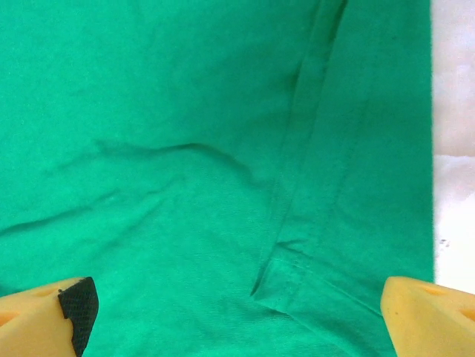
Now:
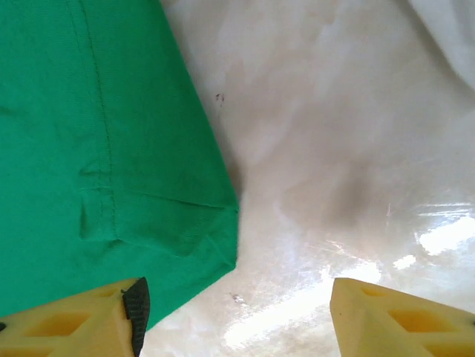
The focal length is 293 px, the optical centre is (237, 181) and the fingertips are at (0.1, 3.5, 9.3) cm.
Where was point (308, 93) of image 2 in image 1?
out of view
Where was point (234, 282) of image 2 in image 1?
out of view
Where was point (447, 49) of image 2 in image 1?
out of view
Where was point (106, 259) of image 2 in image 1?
[261, 322]
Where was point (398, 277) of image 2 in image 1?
out of view
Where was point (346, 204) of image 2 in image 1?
out of view
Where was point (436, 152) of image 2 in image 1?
out of view
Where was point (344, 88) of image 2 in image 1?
out of view
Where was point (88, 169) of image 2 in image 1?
[291, 246]
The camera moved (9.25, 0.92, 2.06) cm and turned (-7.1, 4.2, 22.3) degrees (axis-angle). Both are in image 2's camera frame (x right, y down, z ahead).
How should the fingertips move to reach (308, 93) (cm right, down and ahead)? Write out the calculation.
Same point in image 1: out of view, so can't triangulate
Depth ~ 10.4 cm
Right of the camera = (x - centre x) * depth / focal length = (308 - 237) * 10.4 / 293 = 2.5 cm
Down from the camera = (y - centre y) * depth / focal length = (93 - 181) * 10.4 / 293 = -3.1 cm
Offset = (right, down, depth) - fingertips = (2.5, -3.1, 10.4) - (0.1, 3.5, 9.3) = (2.4, -6.6, 1.1) cm
Between the fingers? no
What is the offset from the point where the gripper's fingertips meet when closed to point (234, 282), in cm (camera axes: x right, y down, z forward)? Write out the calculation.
Same point in image 1: out of view, so can't triangulate
Depth ~ 13.1 cm
Right of the camera = (x - centre x) * depth / focal length = (234 - 237) * 13.1 / 293 = -0.1 cm
Down from the camera = (y - centre y) * depth / focal length = (282 - 181) * 13.1 / 293 = 4.5 cm
Offset = (right, down, depth) - fingertips = (-0.1, 4.5, 13.1) - (0.1, 3.5, 9.3) = (-0.2, 1.0, 3.8) cm
Between the fingers? no
